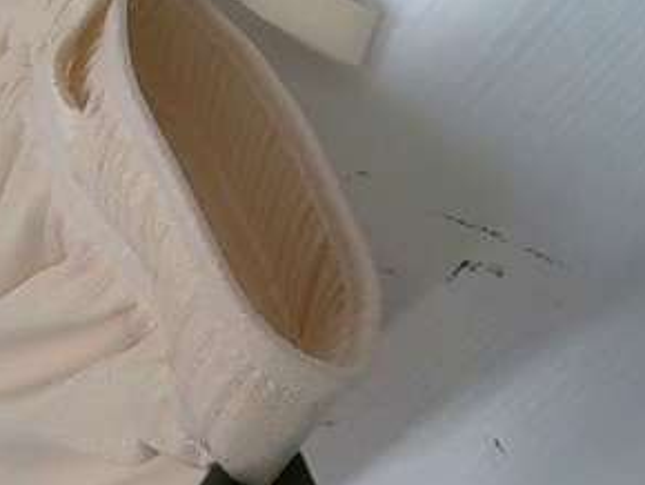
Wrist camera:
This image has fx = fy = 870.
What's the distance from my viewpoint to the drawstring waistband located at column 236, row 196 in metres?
0.177
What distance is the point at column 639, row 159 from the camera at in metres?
0.222
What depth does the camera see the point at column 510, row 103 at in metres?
0.225
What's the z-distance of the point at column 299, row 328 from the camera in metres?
0.160
